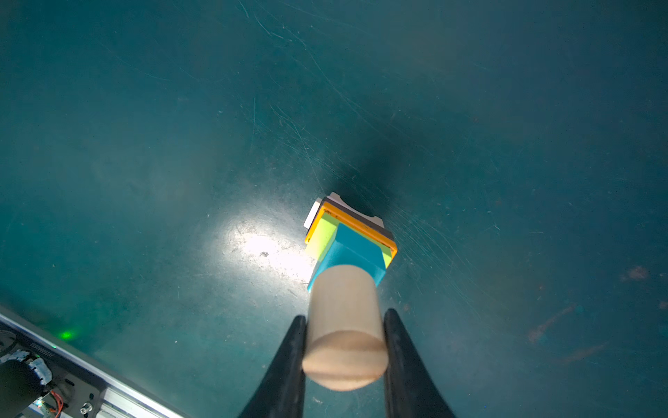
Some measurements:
How far into the scene is the short tan wooden cylinder, counting from the camera?
a) 4 centimetres
b) 7 centimetres
b)
